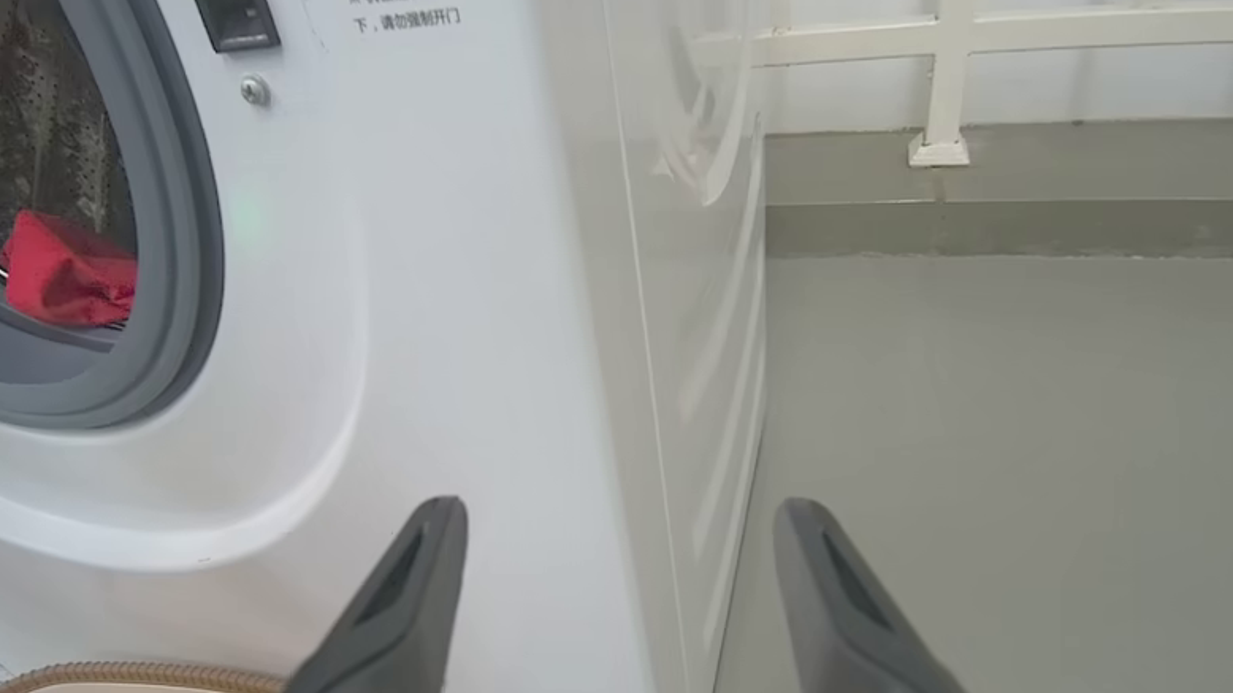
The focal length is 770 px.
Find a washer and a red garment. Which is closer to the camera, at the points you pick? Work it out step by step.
Washer: at (352, 64), depth ≈ 18.9 cm
Red garment: at (70, 270), depth ≈ 38.5 cm
Compare the depths: 18.9 < 38.5
Answer: washer
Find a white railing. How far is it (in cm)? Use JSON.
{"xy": [965, 32], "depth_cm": 81.9}
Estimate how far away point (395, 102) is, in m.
0.192
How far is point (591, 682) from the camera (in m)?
0.336
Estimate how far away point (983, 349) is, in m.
0.754
